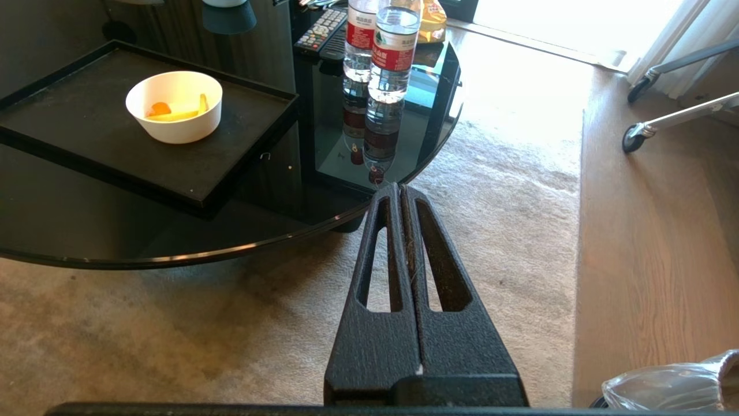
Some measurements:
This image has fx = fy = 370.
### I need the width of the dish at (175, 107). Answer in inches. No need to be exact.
5 inches

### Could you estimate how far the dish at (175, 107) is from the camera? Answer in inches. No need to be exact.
21 inches

